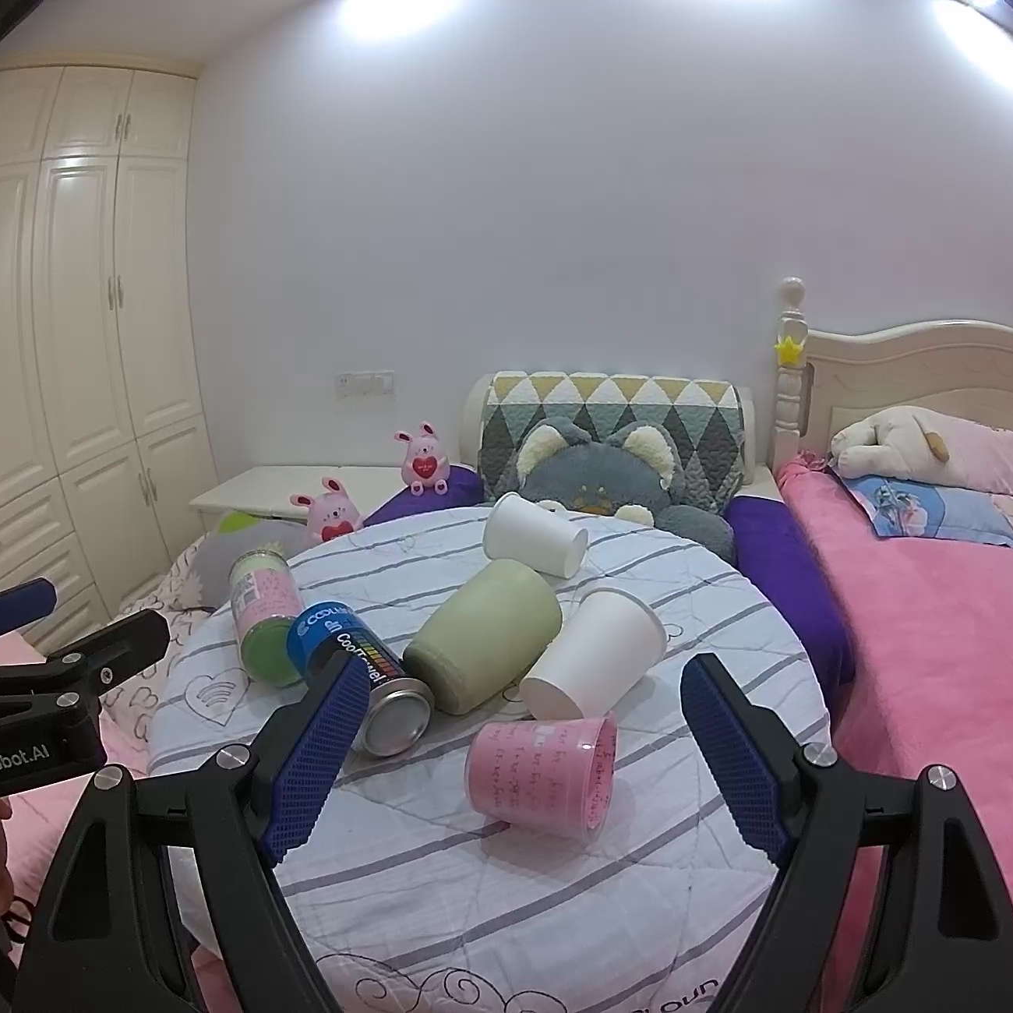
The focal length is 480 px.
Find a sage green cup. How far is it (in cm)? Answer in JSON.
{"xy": [485, 638], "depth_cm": 30.8}
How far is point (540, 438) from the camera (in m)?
1.102
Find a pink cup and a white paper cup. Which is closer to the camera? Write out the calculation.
Pink cup: pixel (538, 775), depth ≈ 20.9 cm
White paper cup: pixel (611, 641), depth ≈ 29.3 cm
Comparison: 20.9 < 29.3
Closer: pink cup
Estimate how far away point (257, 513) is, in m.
1.341
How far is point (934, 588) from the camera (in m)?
0.605
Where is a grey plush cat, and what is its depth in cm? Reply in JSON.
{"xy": [629, 476], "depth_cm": 101.6}
